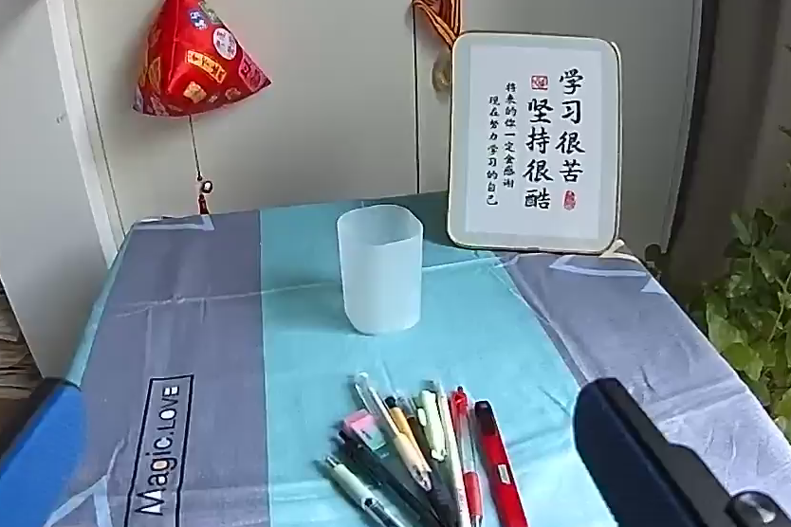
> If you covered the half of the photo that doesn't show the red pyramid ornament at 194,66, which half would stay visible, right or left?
left
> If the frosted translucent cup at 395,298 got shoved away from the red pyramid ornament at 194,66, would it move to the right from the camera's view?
yes
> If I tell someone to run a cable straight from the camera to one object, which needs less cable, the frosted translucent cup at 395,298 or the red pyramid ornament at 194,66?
the frosted translucent cup
